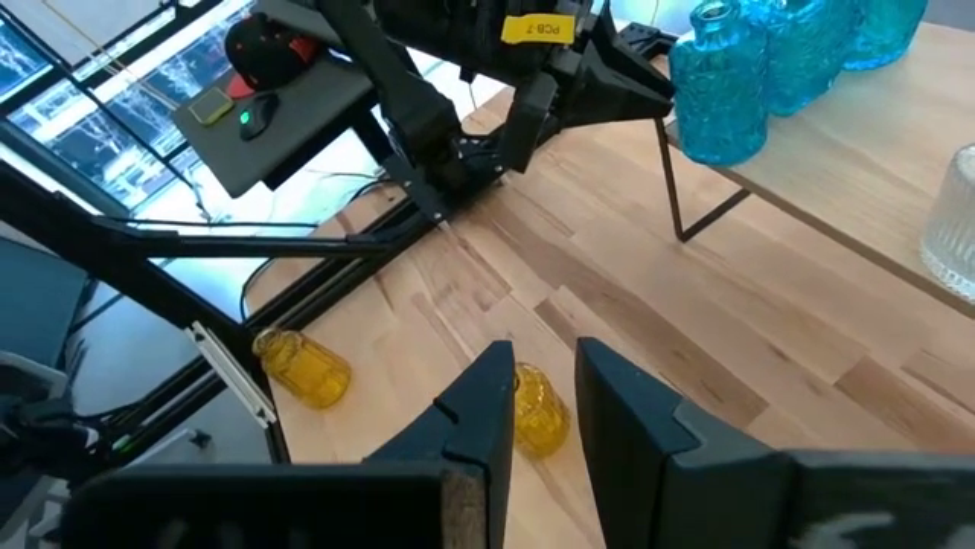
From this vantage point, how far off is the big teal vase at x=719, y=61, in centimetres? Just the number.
31.7
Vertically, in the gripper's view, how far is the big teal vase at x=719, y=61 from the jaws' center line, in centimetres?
up by 7.2
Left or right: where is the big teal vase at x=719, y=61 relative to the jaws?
right
